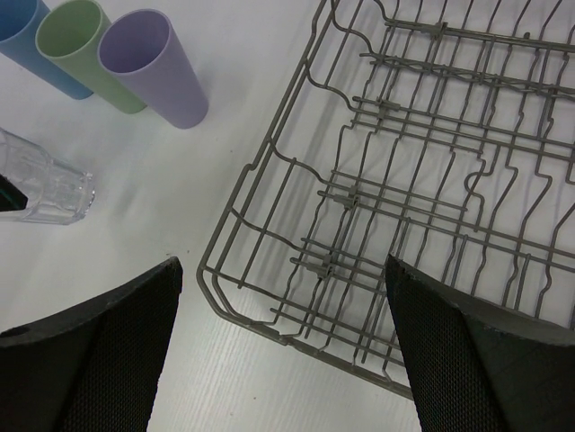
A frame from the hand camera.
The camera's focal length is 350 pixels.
**Is the upended lilac cup at x=140, y=49 on the gripper's right or left side?**
Confirmed: left.

**I need to center on the dish rack at x=418, y=144. Shift left or right?**
The dish rack at x=418, y=144? right.

**how far do the fingers have to go forward to get to the dish rack at x=418, y=144
In mm, please.**
Around 242 mm to go.

**In gripper-forward terms, how far away is the upended lilac cup at x=140, y=49 from the tips in mm?**
341 mm ahead.

